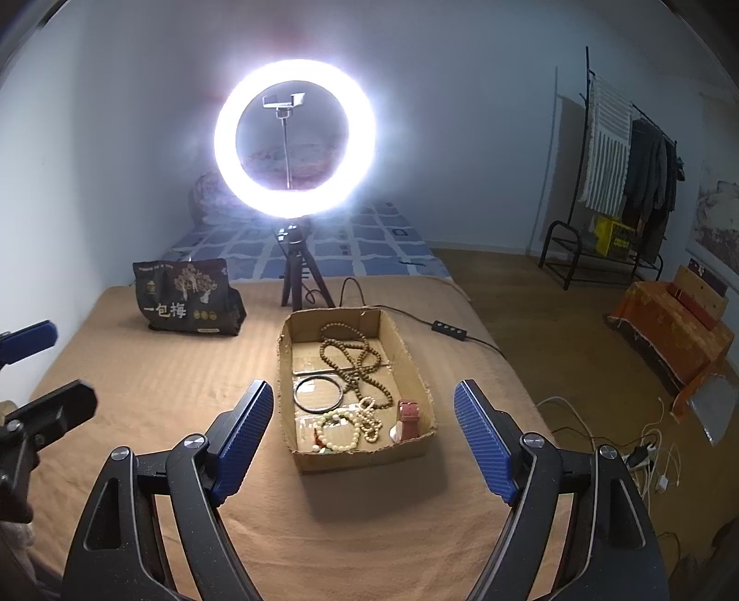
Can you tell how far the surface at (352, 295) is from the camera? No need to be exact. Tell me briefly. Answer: The depth is 25 inches.
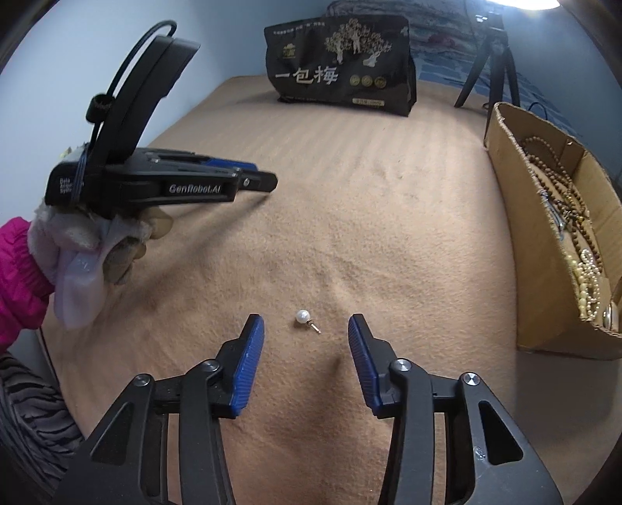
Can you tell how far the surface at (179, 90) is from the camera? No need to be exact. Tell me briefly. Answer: The depth is 16 inches.
